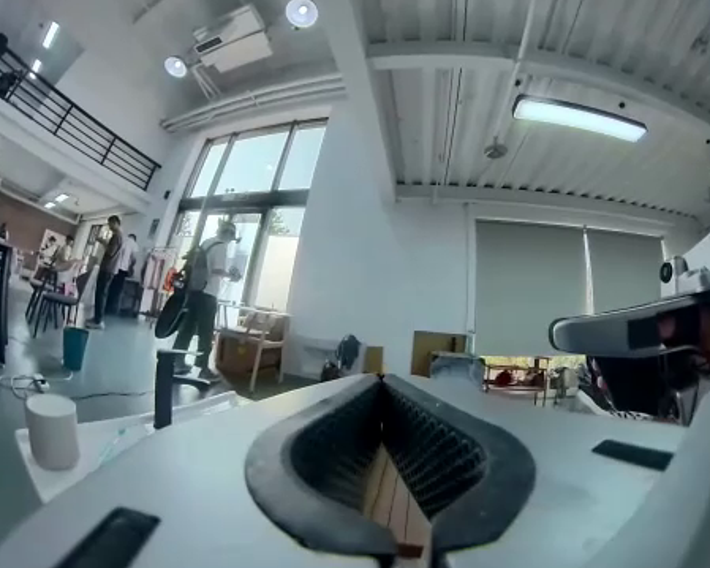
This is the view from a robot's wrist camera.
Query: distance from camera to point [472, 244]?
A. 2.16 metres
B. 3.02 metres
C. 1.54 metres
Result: B
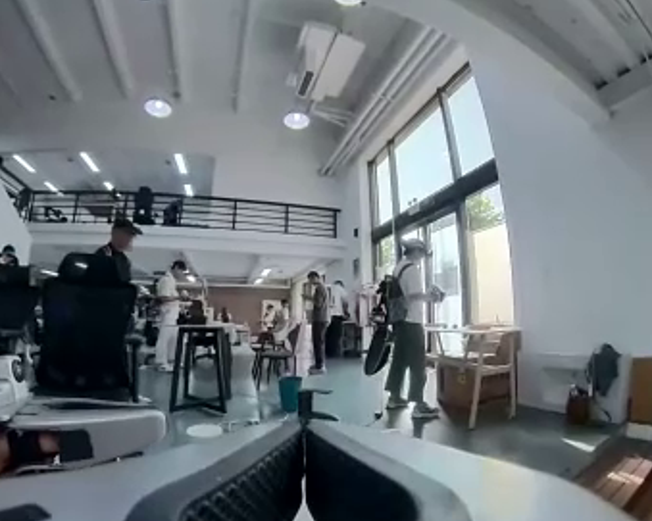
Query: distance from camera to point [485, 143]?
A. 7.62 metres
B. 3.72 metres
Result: B
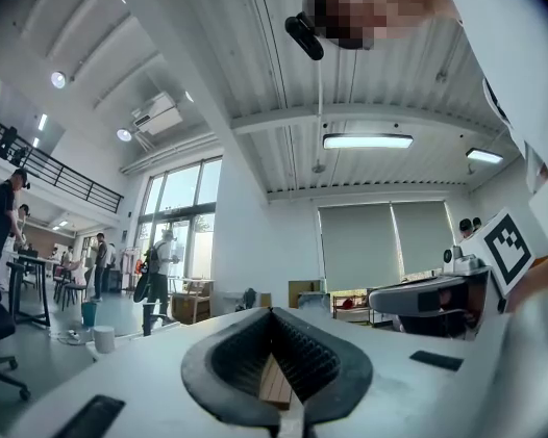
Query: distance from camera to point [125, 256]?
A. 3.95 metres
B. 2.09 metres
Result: A
